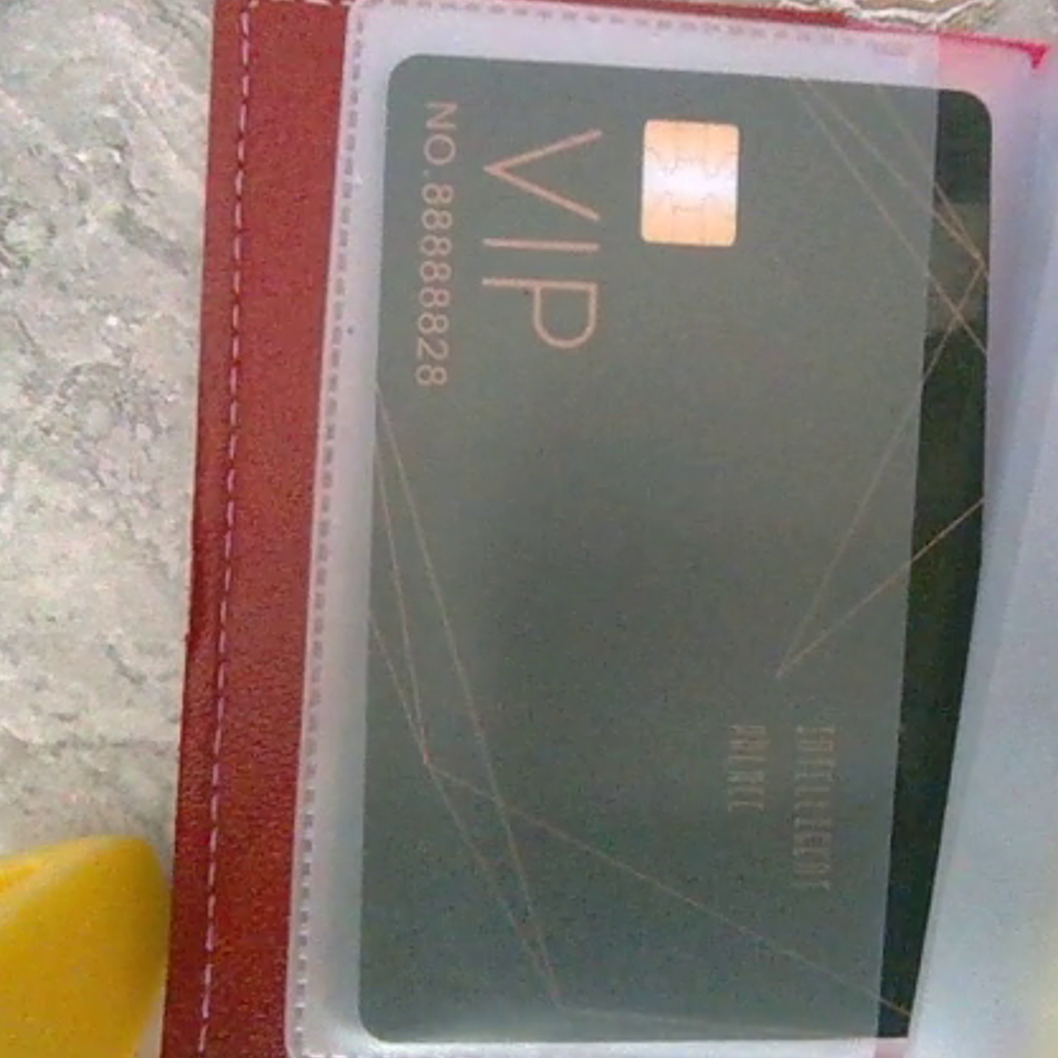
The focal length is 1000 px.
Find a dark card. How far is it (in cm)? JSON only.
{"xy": [686, 303], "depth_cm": 8.9}
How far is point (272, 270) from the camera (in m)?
0.089
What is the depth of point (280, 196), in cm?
8.9
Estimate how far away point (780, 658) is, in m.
0.089
